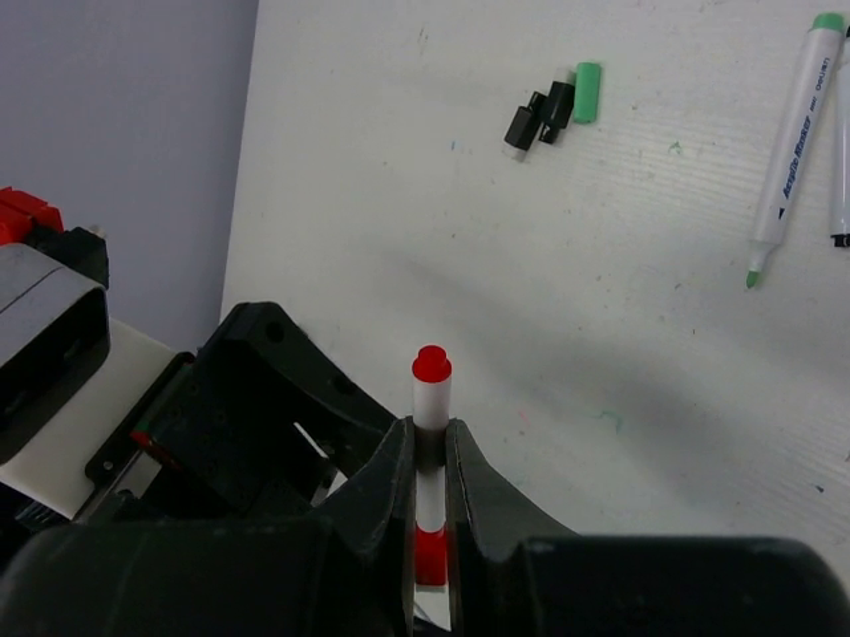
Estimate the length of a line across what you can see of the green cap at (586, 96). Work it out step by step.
Actual span ≈ 3.2 cm
Edges: (584, 123), (589, 62)
Span in the image = sqrt((589 - 584)^2 + (123 - 62)^2) = 61 px
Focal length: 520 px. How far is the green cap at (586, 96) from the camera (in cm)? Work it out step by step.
Depth = focal length * actual span / span in the image = 520 * 3.2 / 61 = 27.3 cm
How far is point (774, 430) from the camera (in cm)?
23.4
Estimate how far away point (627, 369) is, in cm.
28.3
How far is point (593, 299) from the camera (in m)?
0.296
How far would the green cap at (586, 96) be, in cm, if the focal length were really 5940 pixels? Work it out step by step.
Depth = focal length * actual span / span in the image = 5940 * 3.2 / 61 = 311.6 cm
